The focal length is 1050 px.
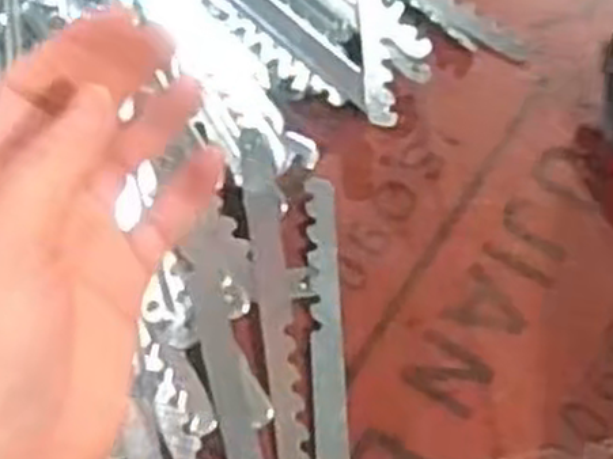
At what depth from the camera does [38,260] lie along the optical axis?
0.289m

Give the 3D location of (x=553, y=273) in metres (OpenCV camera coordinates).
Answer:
(0.099, 0.017, 0.427)

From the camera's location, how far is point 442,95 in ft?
1.505

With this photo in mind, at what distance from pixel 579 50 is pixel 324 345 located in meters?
0.175

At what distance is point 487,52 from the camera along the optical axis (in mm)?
464

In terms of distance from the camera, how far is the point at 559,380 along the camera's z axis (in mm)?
410

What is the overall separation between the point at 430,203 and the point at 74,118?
0.184m

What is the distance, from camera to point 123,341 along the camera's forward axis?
0.333 metres

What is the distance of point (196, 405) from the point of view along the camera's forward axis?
40.7 cm

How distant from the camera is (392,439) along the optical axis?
40.4cm

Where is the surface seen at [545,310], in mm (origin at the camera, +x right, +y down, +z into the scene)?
(94, 31, 421)

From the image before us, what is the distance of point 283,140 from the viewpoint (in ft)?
1.464

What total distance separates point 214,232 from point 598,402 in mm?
162

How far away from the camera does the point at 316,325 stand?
0.418m

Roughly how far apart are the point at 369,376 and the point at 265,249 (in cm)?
6.5

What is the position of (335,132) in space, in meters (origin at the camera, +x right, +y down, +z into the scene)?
(0.012, -0.042, 0.452)
